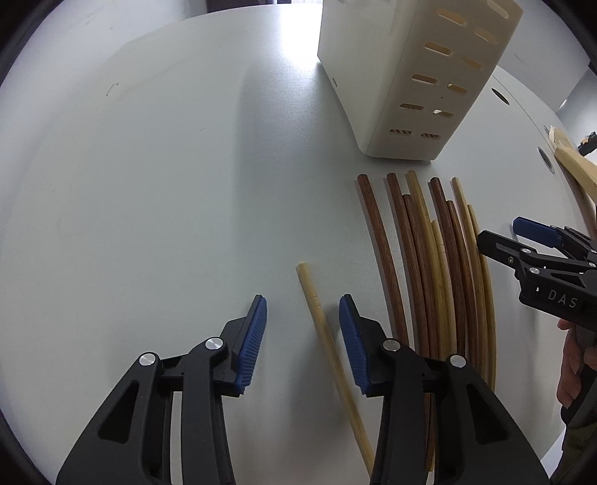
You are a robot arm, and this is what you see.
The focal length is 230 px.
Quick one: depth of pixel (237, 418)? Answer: around 9.1 centimetres
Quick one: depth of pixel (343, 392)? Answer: around 10.0 centimetres
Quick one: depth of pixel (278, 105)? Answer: around 16.2 centimetres
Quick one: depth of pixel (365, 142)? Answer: around 14.4 centimetres
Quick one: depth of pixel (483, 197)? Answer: around 15.0 centimetres
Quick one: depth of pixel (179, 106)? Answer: around 15.8 centimetres
